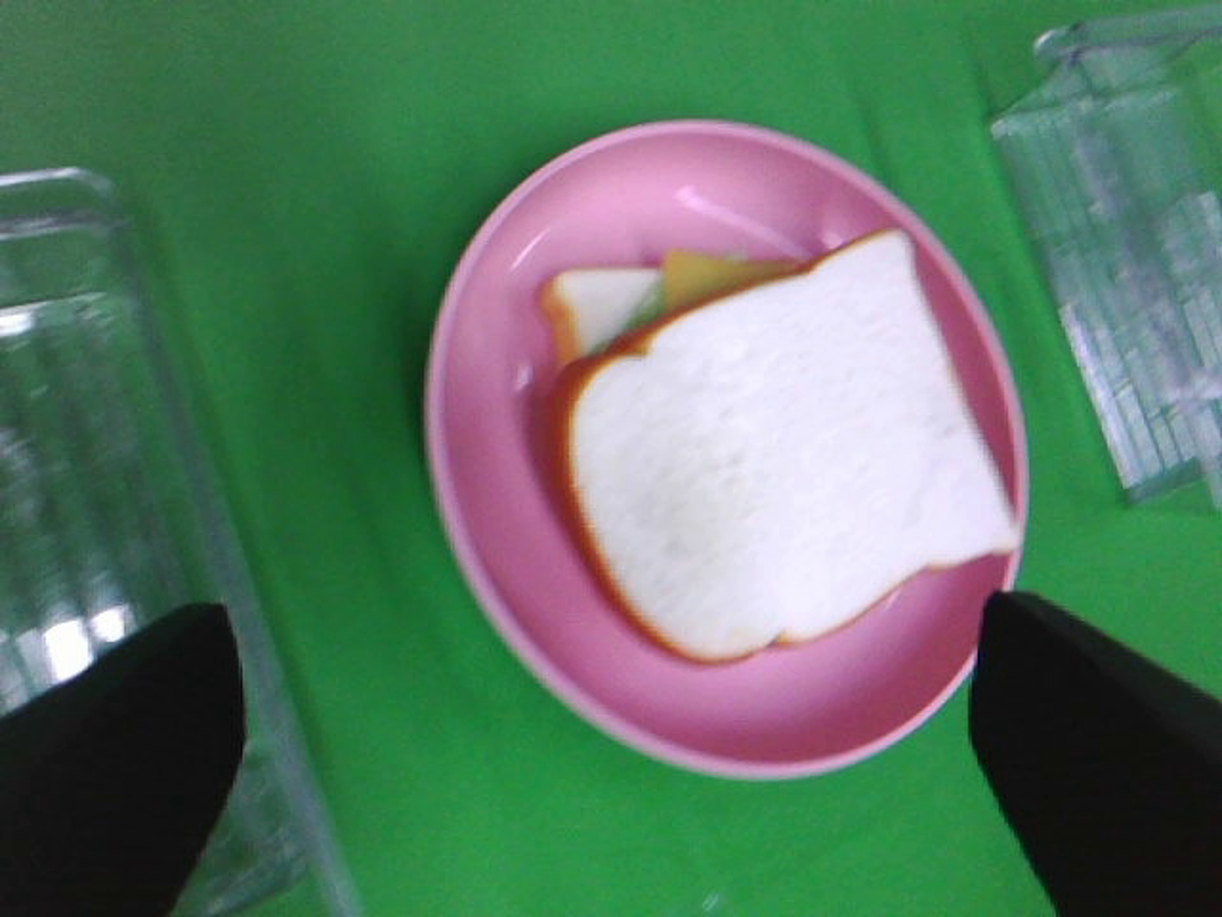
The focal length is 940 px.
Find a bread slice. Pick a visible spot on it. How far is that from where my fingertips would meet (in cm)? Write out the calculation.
Where the fingertips would meet: pixel (606, 664), depth ≈ 12.1 cm
Bread slice: pixel (774, 453), depth ≈ 28.4 cm
Forward = object depth - fingertip depth = 28.4 - 12.1 = 16.3 cm
Right of the fingertips ≈ 5.0 cm
Down from the fingertips ≈ -2.1 cm
Straight-line distance = sqrt(forward^2 + right^2 + down^2) = sqrt(16.3^2 + 5.0^2 + (-2.1)^2) = 17.2 cm
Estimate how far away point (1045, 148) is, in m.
0.392
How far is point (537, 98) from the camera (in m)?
0.313
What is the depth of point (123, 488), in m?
0.255
